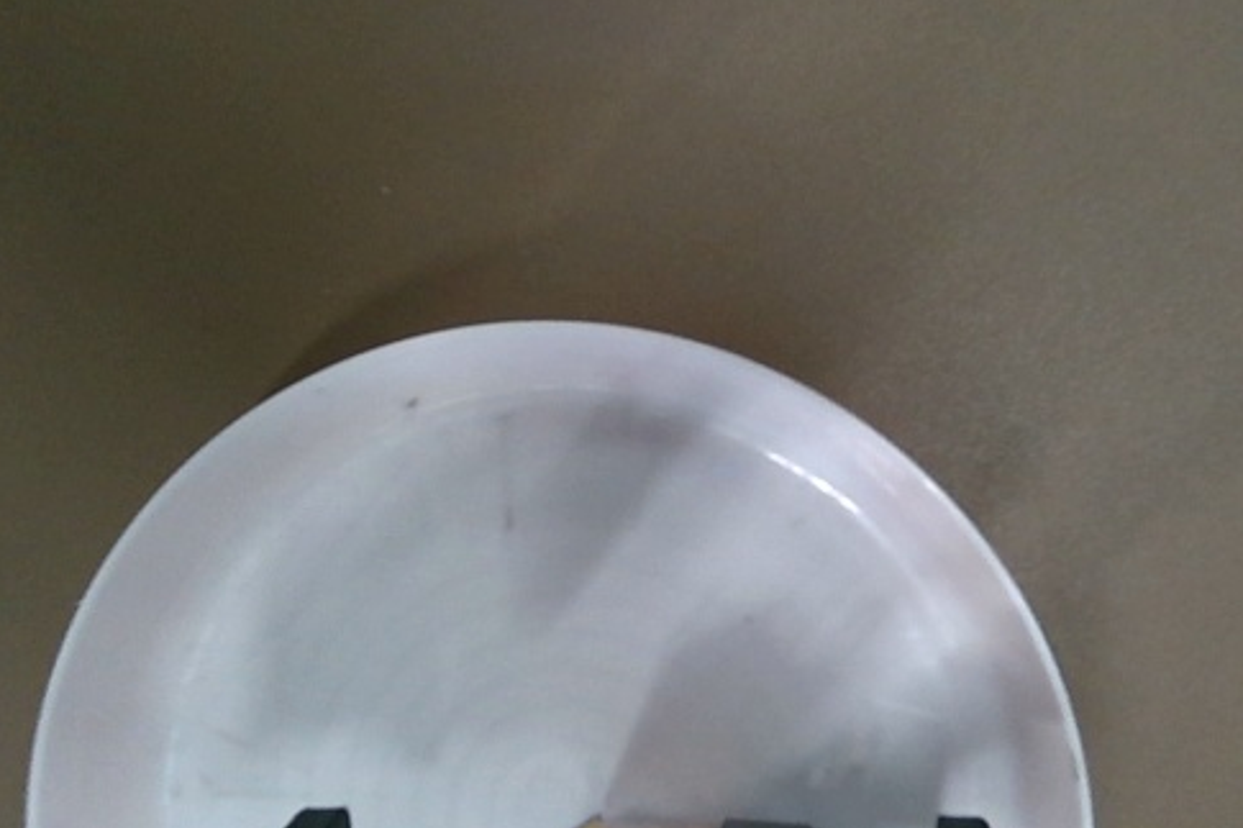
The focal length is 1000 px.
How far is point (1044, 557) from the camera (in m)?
0.180
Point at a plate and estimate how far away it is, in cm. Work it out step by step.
Position in the image: (511, 580)
Endpoints: (44, 707), (1070, 707)
Apparent span = 1070 - 44 = 1026 px
True span ≈ 17.6 cm
Depth = focal length · true span / apparent span = 1000 · 17.6 / 1026 = 17.2 cm
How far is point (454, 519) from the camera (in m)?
0.179
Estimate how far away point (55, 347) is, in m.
0.186
